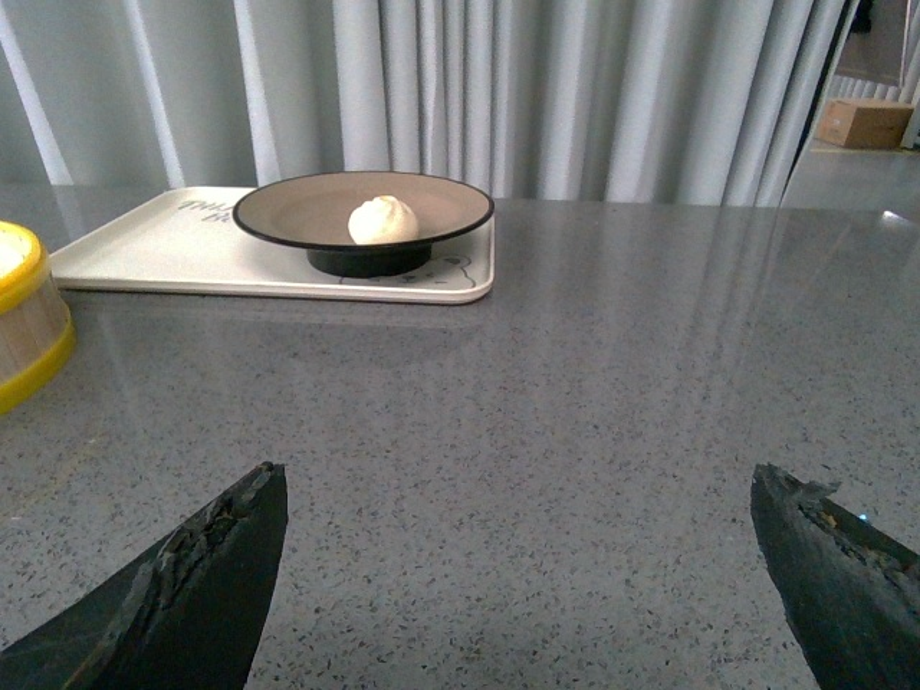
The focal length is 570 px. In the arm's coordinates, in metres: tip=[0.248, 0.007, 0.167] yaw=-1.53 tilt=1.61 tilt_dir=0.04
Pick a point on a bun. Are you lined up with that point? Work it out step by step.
Bun: at (381, 220)
Going straight down, the gripper lands: below the image
Offset right in the image ~ -0.073 m
Offset up in the image ~ 0.384 m
Image right, in the arm's axes = (cos(yaw), sin(yaw)) = (cos(-1.53), sin(-1.53)) = (0.041, -0.999)
Image up, in the arm's axes = (-sin(yaw), cos(yaw)) = (0.999, 0.041)
Move = offset right * image right + offset up * image up = -0.073 * (0.041, -0.999) + 0.384 * (0.999, 0.041) = (0.381, 0.089) m
New position = tip + move = (0.248, 0.007) + (0.381, 0.089) = (0.629, 0.096) m
Length of the move = sqrt(0.381**2 + 0.089**2) = 0.391 m
Lined up (within 0.02 m)? 0.391 >= 0.02, so no
